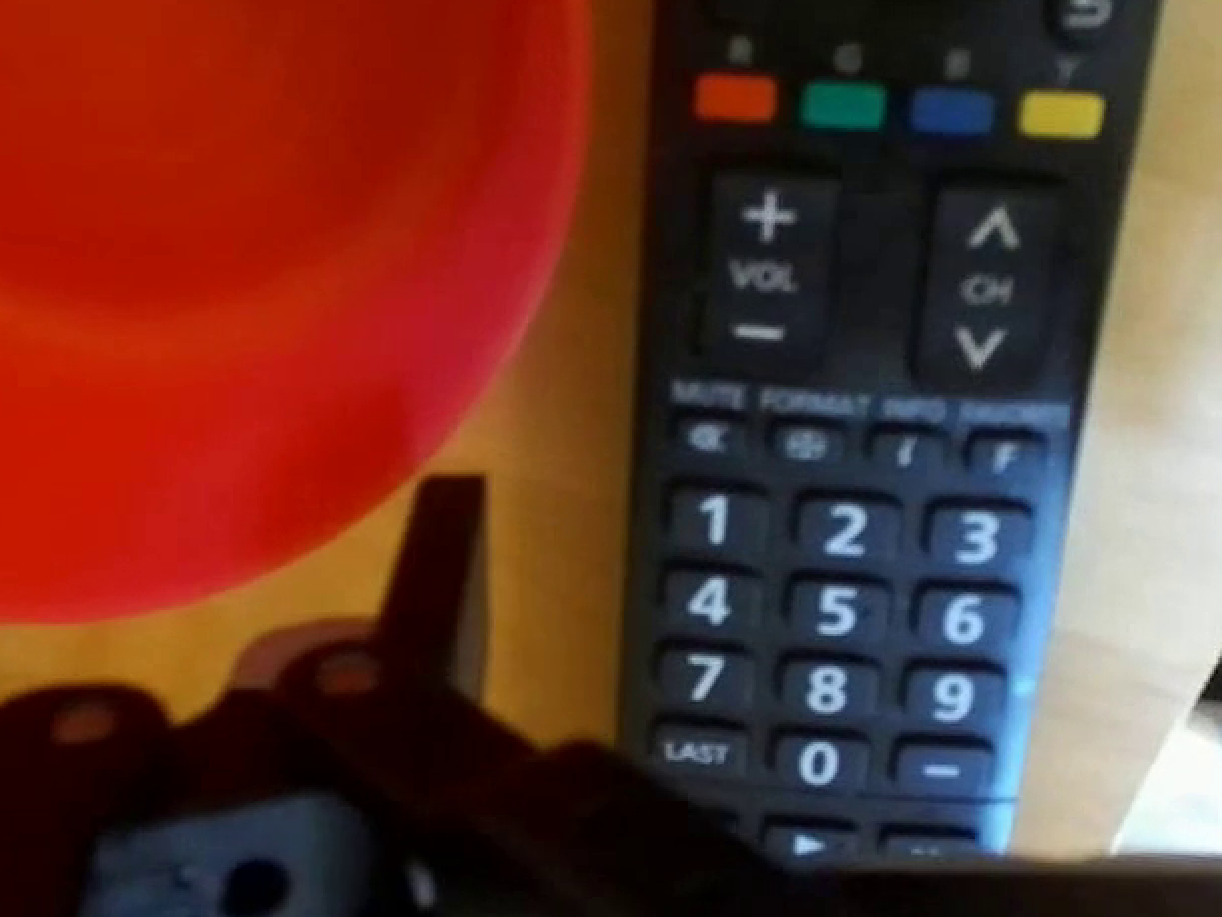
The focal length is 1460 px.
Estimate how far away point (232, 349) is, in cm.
17.9
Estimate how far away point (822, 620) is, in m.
0.166
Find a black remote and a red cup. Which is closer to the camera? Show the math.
Black remote: at (890, 150), depth: about 14.7 cm
Red cup: at (112, 94), depth: about 17.3 cm
Comparison: 14.7 < 17.3
Answer: black remote
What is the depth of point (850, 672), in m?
0.168
